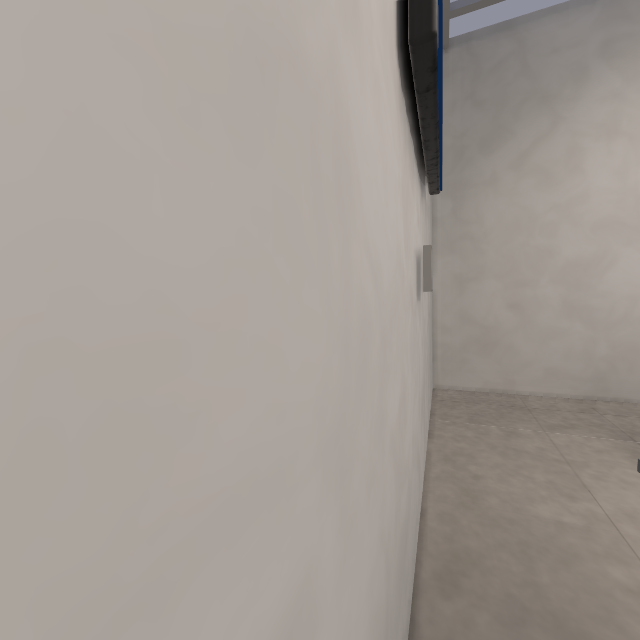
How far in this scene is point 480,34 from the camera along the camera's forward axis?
11.419 feet

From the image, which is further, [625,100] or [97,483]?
[625,100]

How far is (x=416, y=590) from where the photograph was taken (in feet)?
4.238

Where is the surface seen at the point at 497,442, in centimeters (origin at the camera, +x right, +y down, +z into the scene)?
(145.6, 100.5, 252.1)

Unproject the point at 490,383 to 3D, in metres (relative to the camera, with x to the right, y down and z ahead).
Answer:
(2.076, 0.773, 3.744)

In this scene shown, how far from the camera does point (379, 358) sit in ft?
2.043

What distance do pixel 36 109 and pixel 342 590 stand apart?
0.516 metres

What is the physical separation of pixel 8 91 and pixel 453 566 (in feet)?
6.235

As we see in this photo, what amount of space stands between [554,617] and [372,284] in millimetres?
1557

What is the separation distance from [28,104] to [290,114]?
207 millimetres

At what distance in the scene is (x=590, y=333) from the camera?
334.3 cm

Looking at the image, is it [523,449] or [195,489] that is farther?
[523,449]

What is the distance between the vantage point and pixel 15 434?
0.301ft

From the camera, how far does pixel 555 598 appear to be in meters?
1.239

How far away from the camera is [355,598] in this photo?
0.447 meters

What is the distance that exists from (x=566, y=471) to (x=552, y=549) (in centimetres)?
84.1

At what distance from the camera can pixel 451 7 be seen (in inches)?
123.38

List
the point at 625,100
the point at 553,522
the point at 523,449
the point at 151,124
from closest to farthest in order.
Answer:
the point at 151,124
the point at 553,522
the point at 523,449
the point at 625,100

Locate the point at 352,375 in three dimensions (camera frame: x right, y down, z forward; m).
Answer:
(0.046, 0.079, 0.435)

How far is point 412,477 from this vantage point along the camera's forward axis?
50.96 inches

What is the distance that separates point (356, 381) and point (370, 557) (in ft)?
1.110

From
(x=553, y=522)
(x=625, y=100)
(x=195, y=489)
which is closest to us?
(x=195, y=489)
